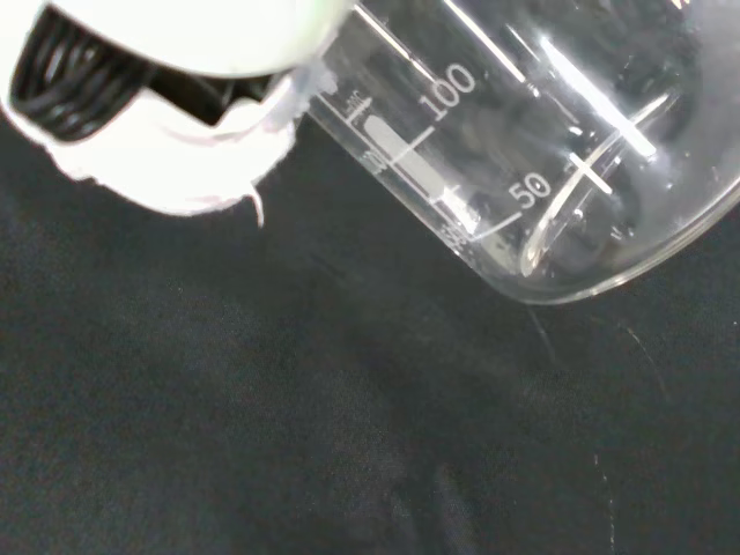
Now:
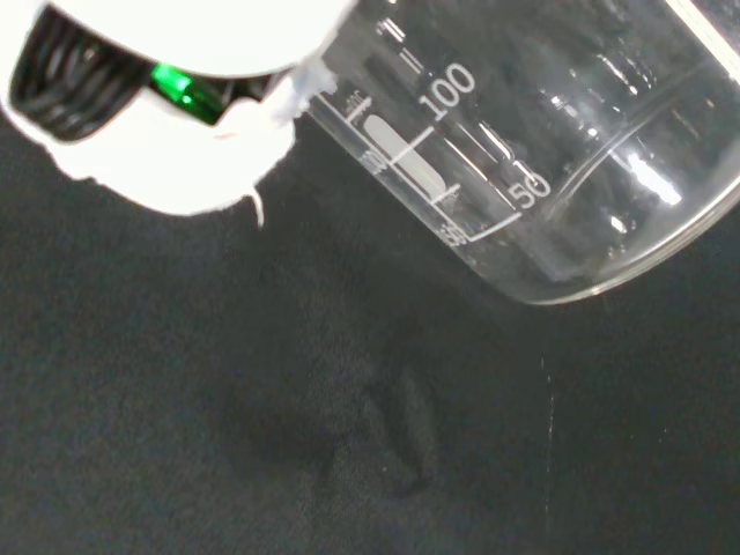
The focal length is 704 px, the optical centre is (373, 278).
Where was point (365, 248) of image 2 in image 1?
[390, 332]
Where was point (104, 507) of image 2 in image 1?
out of view
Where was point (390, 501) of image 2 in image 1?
out of view
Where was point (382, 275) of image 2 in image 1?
[409, 362]
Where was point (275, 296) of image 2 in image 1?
[295, 385]
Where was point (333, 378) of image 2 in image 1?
[358, 476]
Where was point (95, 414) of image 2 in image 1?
[103, 514]
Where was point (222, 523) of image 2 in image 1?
out of view
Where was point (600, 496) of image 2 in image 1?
out of view
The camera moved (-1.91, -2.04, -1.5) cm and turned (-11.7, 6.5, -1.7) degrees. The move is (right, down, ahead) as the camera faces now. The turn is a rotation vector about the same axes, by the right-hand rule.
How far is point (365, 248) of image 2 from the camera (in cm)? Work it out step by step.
Match in image 1: (390, 332)
Lens distortion: small
Without the rotation = (390, 332) rotated by (11.7, -6.5, 1.7) degrees = (310, 187)
Disparity in y = 187 - 248 = -61 px
Pixels from centre = 187 - 278 = -91 px
Depth = (focal length × move down - pixels from centre × move ahead) / disparity = (704 × (-2.04) - (-91) × (-1.5)) / (-61) = (-1436.16 - 136.5) / (-61) = -1572.66 / (-61) = 25.8 cm
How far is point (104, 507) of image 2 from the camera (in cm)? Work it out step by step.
Match in image 1: out of view, so can't triangulate
Depth by eye ≈ 24.2 cm
